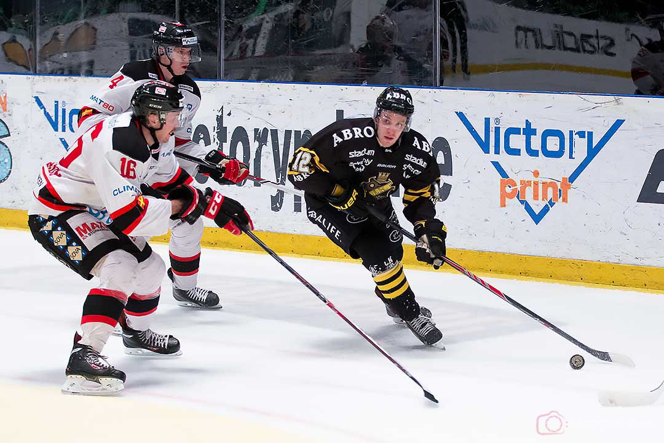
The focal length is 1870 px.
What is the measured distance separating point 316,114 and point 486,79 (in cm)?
119

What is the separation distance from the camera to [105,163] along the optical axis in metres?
5.78

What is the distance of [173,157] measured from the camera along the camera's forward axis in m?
7.08

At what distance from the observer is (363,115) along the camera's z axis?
1046 centimetres

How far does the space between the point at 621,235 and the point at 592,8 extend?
2.13 metres

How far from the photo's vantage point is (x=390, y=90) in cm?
696

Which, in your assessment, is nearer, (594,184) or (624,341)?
(624,341)

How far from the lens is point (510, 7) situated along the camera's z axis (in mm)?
11172

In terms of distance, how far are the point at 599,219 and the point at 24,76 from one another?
15.4 feet

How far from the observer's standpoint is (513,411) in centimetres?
579

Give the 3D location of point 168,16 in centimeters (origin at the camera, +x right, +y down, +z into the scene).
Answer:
(-115, -145, 1324)

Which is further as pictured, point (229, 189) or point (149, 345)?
point (229, 189)

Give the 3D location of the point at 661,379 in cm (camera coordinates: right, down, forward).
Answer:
(114, 55, 649)

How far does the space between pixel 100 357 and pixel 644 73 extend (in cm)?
530

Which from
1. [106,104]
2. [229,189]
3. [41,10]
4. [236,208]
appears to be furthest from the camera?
[41,10]

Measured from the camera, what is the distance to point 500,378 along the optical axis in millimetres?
6508

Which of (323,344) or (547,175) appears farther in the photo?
(547,175)

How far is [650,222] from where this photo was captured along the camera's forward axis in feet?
29.5

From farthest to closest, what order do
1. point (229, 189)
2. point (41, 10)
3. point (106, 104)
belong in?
point (41, 10)
point (229, 189)
point (106, 104)

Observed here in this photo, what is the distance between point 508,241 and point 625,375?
3173 millimetres

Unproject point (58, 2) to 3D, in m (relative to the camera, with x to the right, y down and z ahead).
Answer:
(-2.01, -1.60, 13.73)

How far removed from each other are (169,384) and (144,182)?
944mm

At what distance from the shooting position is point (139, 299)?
6687 mm
